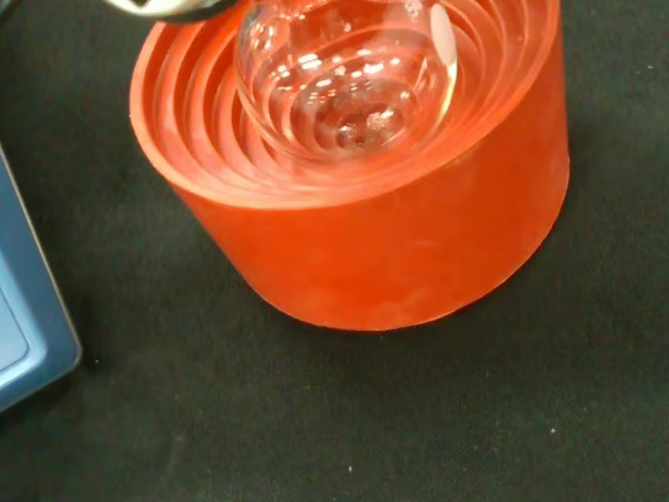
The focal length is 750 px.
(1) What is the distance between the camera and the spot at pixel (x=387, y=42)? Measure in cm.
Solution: 15.9
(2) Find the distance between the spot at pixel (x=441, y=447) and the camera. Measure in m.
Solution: 0.160
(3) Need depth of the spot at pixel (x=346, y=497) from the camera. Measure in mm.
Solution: 161
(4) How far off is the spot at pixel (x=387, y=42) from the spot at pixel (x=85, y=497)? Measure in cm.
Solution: 12.4
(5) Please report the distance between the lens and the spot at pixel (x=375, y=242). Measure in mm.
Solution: 147
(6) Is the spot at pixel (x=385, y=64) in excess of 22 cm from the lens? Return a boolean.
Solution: false
